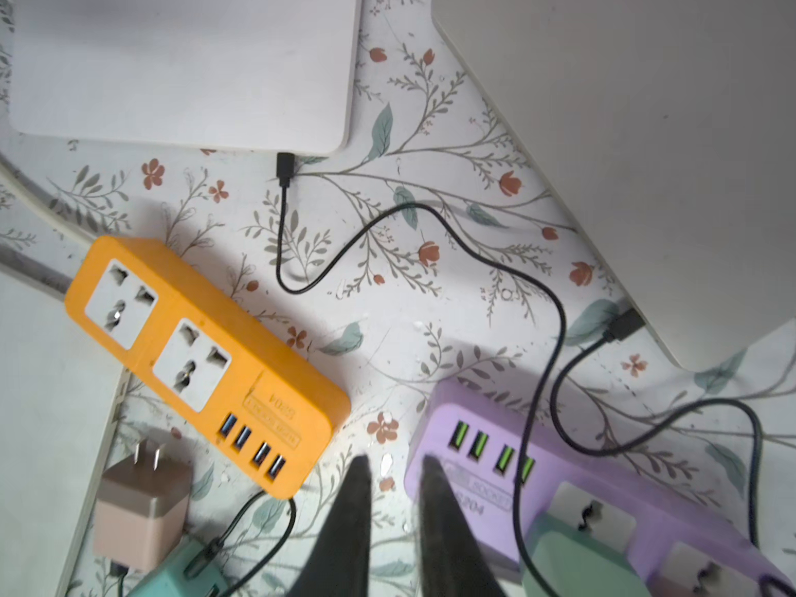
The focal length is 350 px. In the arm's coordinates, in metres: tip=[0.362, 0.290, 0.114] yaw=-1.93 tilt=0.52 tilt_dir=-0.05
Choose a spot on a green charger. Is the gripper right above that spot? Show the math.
Green charger: pixel (578, 562)
Spot straight below the gripper: (426, 387)
Gap right in the image ≈ 0.061 m
Gap up in the image ≈ -0.046 m
Image right, in the arm's axes = (cos(yaw), sin(yaw)) = (cos(-1.93), sin(-1.93)) = (-0.352, -0.936)
Image up, in the arm's axes = (-sin(yaw), cos(yaw)) = (0.936, -0.352)
Move = gap right × image right + gap up × image up = 0.061 × (-0.352, -0.936) + (-0.046) × (0.936, -0.352) = (-0.065, -0.041) m
Goal = tip + move = (0.362, 0.290) + (-0.065, -0.041) = (0.297, 0.249) m
Distance to move = √((-0.065)² + (-0.041)²) = 0.077 m
Lined up (within 0.02 m)? 0.077 ≥ 0.02, so no
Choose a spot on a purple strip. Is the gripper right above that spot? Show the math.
Purple strip: pixel (574, 477)
Spot straight below the gripper: (426, 387)
Gap right in the image ≈ 0.066 m
Gap up in the image ≈ -0.026 m
Image right, in the arm's axes = (cos(yaw), sin(yaw)) = (cos(-1.93), sin(-1.93)) = (-0.352, -0.936)
Image up, in the arm's axes = (-sin(yaw), cos(yaw)) = (0.936, -0.352)
Move = gap right × image right + gap up × image up = 0.066 × (-0.352, -0.936) + (-0.026) × (0.936, -0.352) = (-0.048, -0.053) m
Goal = tip + move = (0.362, 0.290) + (-0.048, -0.053) = (0.314, 0.237) m
Distance to move = √((-0.048)² + (-0.053)²) = 0.072 m
Lined up (within 0.02 m)? 0.072 ≥ 0.02, so no
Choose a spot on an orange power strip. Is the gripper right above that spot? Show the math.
Orange power strip: pixel (205, 364)
Spot straight below the gripper: (426, 387)
Gap right in the image ≈ -0.109 m
Gap up in the image ≈ 0.014 m
Image right, in the arm's axes = (cos(yaw), sin(yaw)) = (cos(-1.93), sin(-1.93)) = (-0.352, -0.936)
Image up, in the arm's axes = (-sin(yaw), cos(yaw)) = (0.936, -0.352)
Move = gap right × image right + gap up × image up = -0.109 × (-0.352, -0.936) + 0.014 × (0.936, -0.352) = (0.051, 0.097) m
Goal = tip + move = (0.362, 0.290) + (0.051, 0.097) = (0.413, 0.387) m
Distance to move = √(0.051² + 0.097²) = 0.110 m
Lined up (within 0.02 m)? 0.110 ≥ 0.02, so no
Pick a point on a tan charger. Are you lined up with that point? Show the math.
Tan charger: pixel (140, 513)
Spot straight below the gripper: (426, 387)
Gap right in the image ≈ -0.153 m
Gap up in the image ≈ -0.065 m
Image right, in the arm's axes = (cos(yaw), sin(yaw)) = (cos(-1.93), sin(-1.93)) = (-0.352, -0.936)
Image up, in the arm's axes = (-sin(yaw), cos(yaw)) = (0.936, -0.352)
Move = gap right × image right + gap up × image up = -0.153 × (-0.352, -0.936) + (-0.065) × (0.936, -0.352) = (-0.007, 0.166) m
Goal = tip + move = (0.362, 0.290) + (-0.007, 0.166) = (0.355, 0.456) m
Distance to move = √((-0.007)² + 0.166²) = 0.166 m
Lined up (within 0.02 m)? 0.166 ≥ 0.02, so no
